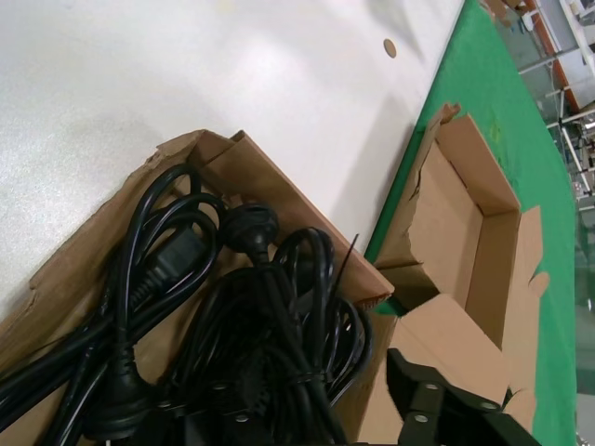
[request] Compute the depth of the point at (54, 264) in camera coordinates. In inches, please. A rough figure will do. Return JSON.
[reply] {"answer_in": 6}
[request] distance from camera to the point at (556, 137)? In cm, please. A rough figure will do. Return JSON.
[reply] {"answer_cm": 399}
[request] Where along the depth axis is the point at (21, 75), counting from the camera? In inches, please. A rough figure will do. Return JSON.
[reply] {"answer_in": 8}
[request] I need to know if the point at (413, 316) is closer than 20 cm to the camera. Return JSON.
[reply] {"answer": false}
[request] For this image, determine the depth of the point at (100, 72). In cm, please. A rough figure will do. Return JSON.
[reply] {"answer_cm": 23}
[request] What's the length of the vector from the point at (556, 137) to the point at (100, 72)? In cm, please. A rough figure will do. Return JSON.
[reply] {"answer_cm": 488}
